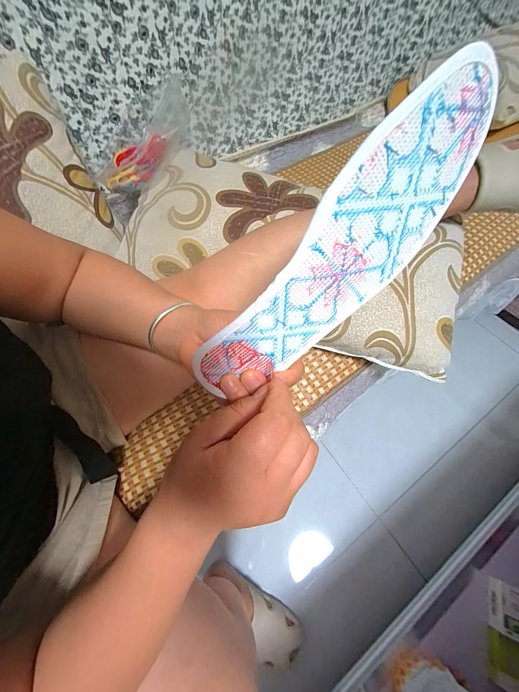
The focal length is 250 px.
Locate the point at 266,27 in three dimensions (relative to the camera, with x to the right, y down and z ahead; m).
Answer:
(0.017, -0.745, 0.579)

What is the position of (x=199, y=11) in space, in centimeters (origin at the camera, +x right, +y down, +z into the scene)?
(-12.4, -69.3, 51.3)

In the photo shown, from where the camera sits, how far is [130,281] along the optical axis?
0.286 m

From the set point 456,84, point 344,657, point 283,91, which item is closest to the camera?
point 456,84

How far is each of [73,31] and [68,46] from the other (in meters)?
0.028

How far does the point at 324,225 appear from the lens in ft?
0.447

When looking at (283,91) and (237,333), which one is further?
(283,91)

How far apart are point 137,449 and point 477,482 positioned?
974mm

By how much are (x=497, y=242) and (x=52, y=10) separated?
0.982 meters

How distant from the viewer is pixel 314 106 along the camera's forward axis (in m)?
0.740

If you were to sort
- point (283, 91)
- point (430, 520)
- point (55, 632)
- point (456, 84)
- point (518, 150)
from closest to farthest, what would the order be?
1. point (456, 84)
2. point (55, 632)
3. point (518, 150)
4. point (283, 91)
5. point (430, 520)

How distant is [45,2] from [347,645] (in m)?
1.428

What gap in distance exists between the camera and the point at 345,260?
0.502ft

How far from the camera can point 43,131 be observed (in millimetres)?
413

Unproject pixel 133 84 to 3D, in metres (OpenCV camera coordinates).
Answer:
(-0.259, -0.539, 0.510)

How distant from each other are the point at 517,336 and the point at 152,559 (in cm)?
127.1

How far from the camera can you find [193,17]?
1.670 ft

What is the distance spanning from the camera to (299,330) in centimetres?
17.8

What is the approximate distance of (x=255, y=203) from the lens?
44.5cm

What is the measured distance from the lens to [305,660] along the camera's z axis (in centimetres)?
59.0

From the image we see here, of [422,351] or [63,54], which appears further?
[63,54]

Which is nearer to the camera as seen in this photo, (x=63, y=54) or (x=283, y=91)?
(x=63, y=54)

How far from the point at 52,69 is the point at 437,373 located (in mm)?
864
